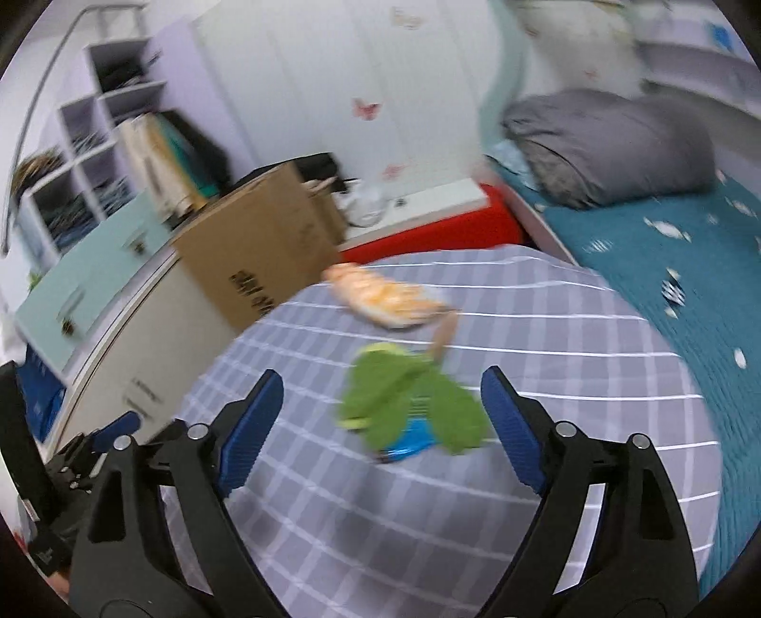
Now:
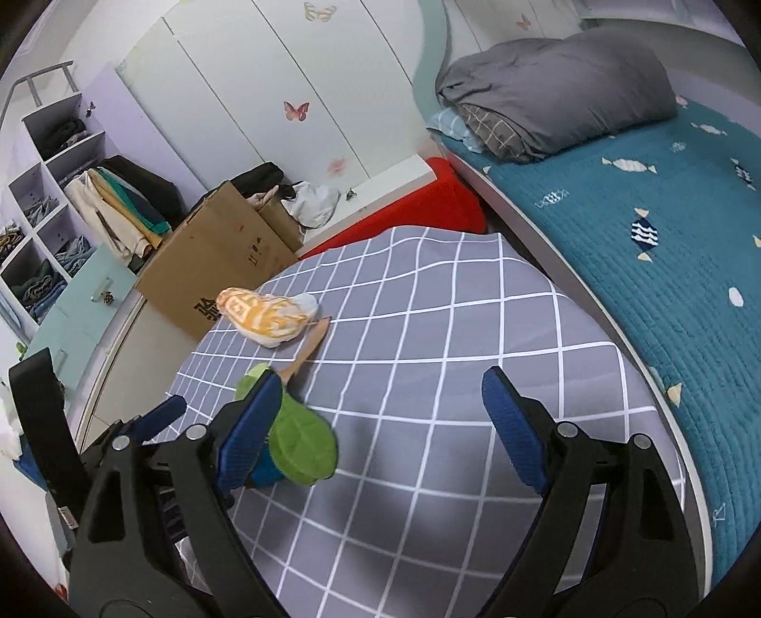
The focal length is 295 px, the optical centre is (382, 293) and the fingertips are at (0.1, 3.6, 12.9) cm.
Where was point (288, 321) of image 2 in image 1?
[423, 306]
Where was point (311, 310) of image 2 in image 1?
[444, 299]
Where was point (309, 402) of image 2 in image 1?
[459, 382]
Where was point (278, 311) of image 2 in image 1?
[413, 295]
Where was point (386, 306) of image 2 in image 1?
[513, 308]
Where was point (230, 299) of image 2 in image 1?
[350, 274]
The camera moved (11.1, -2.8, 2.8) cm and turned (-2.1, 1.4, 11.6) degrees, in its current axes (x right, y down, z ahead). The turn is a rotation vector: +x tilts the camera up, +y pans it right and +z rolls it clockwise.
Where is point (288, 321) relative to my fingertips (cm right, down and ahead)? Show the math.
In image 1: (423, 306)
Lens distortion: small
Corrected for the turn = (423, 306) rotated by (2.1, -1.4, -11.6) degrees = (416, 287)
Disparity in x = 416 - 288 = 128 px
Pixels from centre = 416 - 382 = 34 px
Depth = (focal length * move right - pixels from centre * move ahead) / disparity = (295 * 11.1 - 34 * 2.8) / 128 = (3274.5 - 95.2) / 128 = 3179.3 / 128 = 24.8 cm
Right of the camera: about -8.2 cm
Down from the camera: about 2.5 cm
Offset = (right, down, depth) - fingertips = (-8.2, 2.5, 24.8) - (0.1, 3.6, 12.9) = (-8.3, -1.1, 11.9) cm
Would the fingertips close on that exact spot? no
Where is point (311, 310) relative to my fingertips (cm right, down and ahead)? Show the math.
In image 1: (444, 299)
Lens distortion: small
Corrected for the turn = (444, 299) rotated by (2.1, -1.4, -11.6) degrees = (435, 276)
Disparity in x = 435 - 311 = 124 px
Pixels from centre = 435 - 382 = 53 px
Depth = (focal length * move right - pixels from centre * move ahead) / disparity = (295 * 11.1 - 53 * 2.8) / 124 = (3274.5 - 148.4) / 124 = 3126.1 / 124 = 25.2 cm
Right of the camera = (x - centre x) * depth / focal length = (311 - 382) * 25.2 / 295 = -6.1 cm
Down from the camera = (y - centre y) * depth / focal length = (310 - 293) * 25.2 / 295 = 1.5 cm
Offset = (right, down, depth) - fingertips = (-6.1, 1.5, 25.2) - (0.1, 3.6, 12.9) = (-6.2, -2.1, 12.3) cm
Would the fingertips close on that exact spot? no
